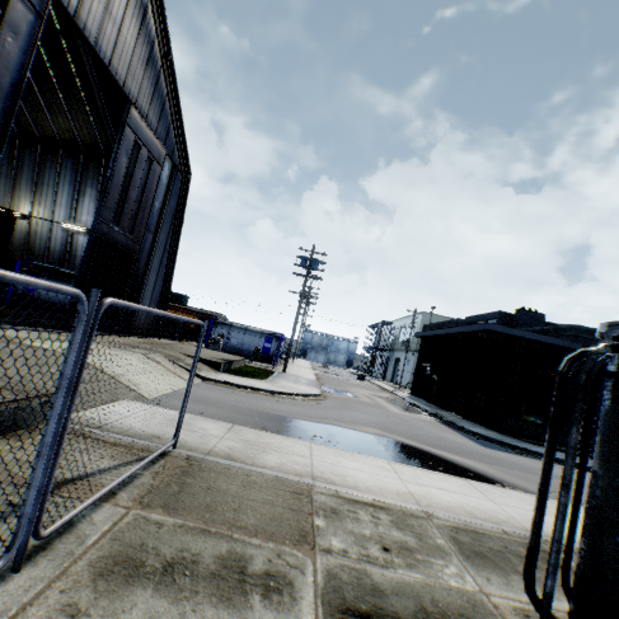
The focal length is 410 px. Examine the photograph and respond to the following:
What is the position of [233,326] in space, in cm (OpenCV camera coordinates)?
(-721, 159, 3836)

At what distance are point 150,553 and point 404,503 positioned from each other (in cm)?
441

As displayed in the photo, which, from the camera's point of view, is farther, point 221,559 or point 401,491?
point 401,491

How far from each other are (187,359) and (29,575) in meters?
16.8

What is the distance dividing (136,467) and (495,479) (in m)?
9.85

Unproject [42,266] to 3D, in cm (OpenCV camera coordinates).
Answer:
(-1636, -263, 2488)

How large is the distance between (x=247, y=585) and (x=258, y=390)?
559 inches

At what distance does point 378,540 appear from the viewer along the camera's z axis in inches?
201

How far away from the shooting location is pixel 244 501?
17.6 ft

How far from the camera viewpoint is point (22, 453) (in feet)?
17.2

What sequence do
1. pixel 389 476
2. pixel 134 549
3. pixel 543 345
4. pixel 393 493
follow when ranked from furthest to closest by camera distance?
pixel 543 345
pixel 389 476
pixel 393 493
pixel 134 549

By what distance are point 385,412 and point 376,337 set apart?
44547mm

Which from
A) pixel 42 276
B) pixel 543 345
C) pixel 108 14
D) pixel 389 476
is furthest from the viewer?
pixel 543 345

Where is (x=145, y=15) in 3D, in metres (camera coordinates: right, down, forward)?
(-7.23, -12.91, 17.92)

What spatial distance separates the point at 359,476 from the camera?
25.5 feet

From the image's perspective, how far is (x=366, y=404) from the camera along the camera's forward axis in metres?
23.0

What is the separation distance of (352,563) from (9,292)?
1063 inches

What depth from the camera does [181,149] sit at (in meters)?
24.9

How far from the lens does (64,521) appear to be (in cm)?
358

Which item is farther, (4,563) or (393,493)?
(393,493)

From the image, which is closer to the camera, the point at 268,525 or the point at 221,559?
the point at 221,559

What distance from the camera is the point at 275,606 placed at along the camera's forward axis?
11.1 feet

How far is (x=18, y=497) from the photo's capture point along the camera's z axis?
4138 millimetres
